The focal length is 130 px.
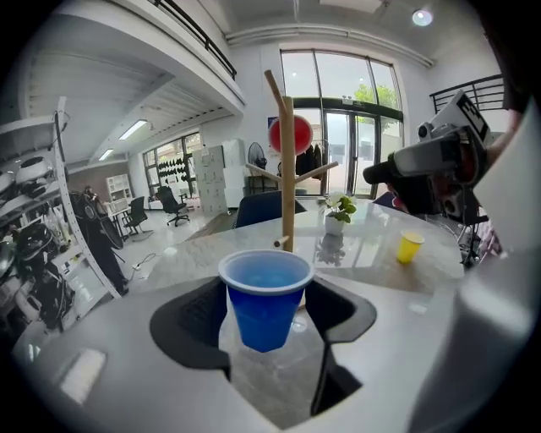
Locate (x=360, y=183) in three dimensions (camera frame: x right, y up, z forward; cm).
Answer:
(270.0, 85.3, 311.2)

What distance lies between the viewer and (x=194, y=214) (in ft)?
11.602

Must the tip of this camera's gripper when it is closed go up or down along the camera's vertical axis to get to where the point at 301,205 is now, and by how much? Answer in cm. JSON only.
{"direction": "up", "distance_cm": 9.3}

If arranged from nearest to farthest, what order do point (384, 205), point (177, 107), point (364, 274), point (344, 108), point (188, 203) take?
point (364, 274), point (384, 205), point (177, 107), point (344, 108), point (188, 203)

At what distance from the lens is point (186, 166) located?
148.85 inches

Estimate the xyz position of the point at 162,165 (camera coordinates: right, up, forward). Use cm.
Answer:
(-391.8, 180.0, 386.6)

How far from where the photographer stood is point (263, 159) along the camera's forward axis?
2.395m

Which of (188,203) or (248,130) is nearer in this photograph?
(248,130)

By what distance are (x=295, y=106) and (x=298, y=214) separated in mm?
3488

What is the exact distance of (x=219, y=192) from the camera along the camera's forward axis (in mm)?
3181

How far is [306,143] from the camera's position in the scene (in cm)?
19.1

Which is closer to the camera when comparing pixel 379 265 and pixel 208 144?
pixel 379 265

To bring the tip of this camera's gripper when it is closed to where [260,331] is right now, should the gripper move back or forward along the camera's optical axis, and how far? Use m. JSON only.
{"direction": "back", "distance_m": 0.040}

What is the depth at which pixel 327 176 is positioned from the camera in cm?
322.9

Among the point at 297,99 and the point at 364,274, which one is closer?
the point at 364,274

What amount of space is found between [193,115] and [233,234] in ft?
13.350

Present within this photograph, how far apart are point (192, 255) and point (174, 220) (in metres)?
3.564

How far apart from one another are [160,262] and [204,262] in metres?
0.163

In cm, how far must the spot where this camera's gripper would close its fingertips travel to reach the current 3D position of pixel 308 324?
16.4

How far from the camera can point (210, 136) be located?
3100mm

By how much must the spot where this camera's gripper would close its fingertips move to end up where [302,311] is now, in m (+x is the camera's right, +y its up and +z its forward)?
(0.058, -0.129, 0.085)

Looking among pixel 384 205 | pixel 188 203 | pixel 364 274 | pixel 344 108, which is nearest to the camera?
pixel 364 274

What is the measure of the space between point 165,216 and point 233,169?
9.696ft

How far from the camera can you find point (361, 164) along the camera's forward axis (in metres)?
2.934

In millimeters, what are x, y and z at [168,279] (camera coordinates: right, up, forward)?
(-258, -177, 265)

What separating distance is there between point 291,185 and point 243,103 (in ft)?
12.155

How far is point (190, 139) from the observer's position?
134.97 inches
